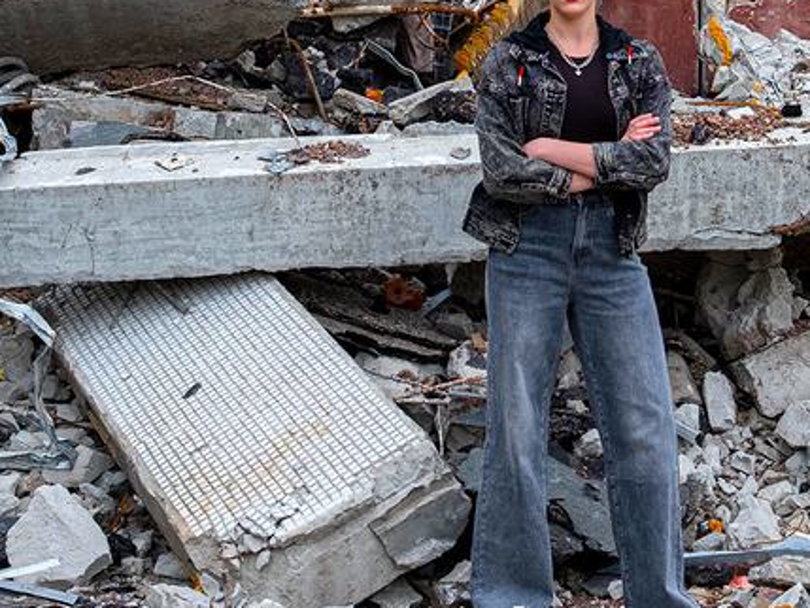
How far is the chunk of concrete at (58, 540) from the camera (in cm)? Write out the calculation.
Edges: (4, 546), (111, 546)
Actual size ≈ 26.2 cm
Size in pixels = 111 - 4 = 107 px
Focal length ≈ 1570 px
Depth = focal length × actual size / size in pixels = 1570 × 26.2 / 107 = 384.4 cm
